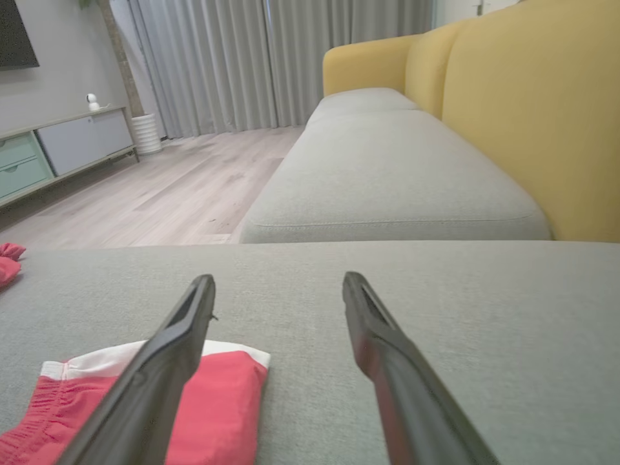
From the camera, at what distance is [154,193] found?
200.3 centimetres

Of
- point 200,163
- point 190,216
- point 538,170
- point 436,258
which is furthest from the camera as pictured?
point 200,163

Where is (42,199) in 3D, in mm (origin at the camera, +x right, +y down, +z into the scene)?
(-1995, -259, 2168)

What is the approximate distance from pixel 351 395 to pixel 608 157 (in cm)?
52.4

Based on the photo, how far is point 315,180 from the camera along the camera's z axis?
2.342 feet

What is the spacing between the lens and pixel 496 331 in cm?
26.9

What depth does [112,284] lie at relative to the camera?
0.375m

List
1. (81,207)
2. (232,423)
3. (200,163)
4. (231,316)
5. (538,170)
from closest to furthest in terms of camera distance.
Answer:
(232,423) < (231,316) < (538,170) < (81,207) < (200,163)

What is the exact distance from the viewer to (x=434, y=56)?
5.090 ft

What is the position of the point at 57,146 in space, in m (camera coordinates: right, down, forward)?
(-1.732, -0.601, 2.025)

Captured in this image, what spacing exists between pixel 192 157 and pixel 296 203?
2.481m

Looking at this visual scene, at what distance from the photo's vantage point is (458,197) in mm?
595

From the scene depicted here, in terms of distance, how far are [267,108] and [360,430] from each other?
12.565ft

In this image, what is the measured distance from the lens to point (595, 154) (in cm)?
50.7

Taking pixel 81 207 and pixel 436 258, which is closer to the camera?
pixel 436 258

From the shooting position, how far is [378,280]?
1.117 ft

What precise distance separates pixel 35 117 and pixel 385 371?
3.125 m

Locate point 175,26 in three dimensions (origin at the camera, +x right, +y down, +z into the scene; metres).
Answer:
(-1.450, -2.219, 3.412)

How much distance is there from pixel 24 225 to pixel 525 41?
7.837ft

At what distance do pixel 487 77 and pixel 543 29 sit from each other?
27.6 centimetres

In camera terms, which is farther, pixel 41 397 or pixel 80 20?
pixel 80 20

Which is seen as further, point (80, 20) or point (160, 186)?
point (80, 20)

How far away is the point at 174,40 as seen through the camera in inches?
136.79
